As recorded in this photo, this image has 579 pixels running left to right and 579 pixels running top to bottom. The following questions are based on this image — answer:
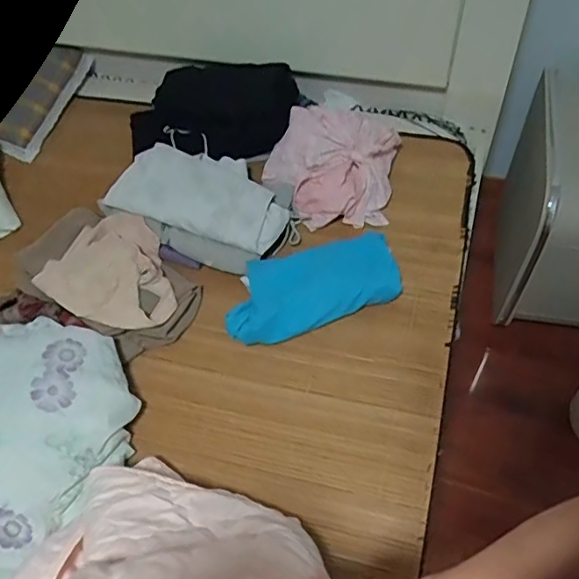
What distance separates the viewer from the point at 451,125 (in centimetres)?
120.9

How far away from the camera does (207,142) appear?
3.838 ft

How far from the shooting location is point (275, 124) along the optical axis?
1.189 m

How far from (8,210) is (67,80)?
1.227 feet

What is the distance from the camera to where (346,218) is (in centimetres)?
109.5

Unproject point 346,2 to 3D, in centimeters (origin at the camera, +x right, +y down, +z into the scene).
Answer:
(11.5, -57.4, 110.4)

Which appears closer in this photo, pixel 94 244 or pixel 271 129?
pixel 94 244

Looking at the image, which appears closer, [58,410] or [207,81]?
[58,410]

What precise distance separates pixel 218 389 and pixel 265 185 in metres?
0.427

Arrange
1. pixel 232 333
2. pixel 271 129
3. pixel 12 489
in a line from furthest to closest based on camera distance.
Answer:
pixel 271 129, pixel 232 333, pixel 12 489

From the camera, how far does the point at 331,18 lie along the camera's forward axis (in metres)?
1.171

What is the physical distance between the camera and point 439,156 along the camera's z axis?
3.750ft

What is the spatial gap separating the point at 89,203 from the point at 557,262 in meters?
0.977

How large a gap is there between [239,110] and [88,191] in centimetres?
36.4

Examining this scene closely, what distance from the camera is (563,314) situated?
126.2 centimetres

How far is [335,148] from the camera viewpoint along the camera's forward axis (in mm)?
1072

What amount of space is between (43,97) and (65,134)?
0.093 metres

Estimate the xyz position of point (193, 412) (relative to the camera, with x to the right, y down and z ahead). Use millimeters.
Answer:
(-161, 207, 926)

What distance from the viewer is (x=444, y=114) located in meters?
1.201

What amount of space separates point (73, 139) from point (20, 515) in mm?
807

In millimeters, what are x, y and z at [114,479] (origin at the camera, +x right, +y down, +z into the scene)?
(-237, 258, 750)

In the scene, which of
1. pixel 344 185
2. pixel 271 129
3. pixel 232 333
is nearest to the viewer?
pixel 232 333
